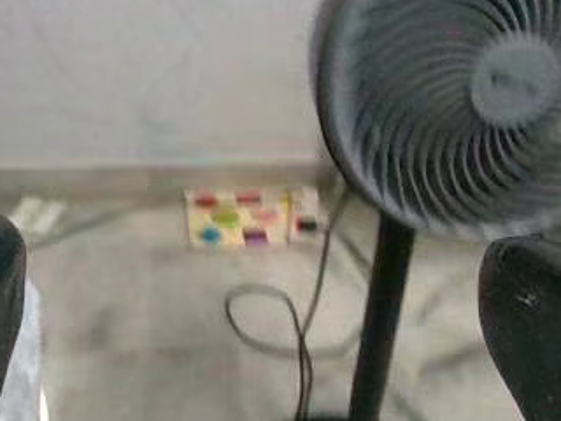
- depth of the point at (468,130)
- 54.1 cm.
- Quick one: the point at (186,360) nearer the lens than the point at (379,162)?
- No.
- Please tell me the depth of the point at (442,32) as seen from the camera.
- 50.7 cm.
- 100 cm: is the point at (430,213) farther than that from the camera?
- No.
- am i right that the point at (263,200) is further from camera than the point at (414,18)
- Yes.
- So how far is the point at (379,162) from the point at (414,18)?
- 10.7 cm.
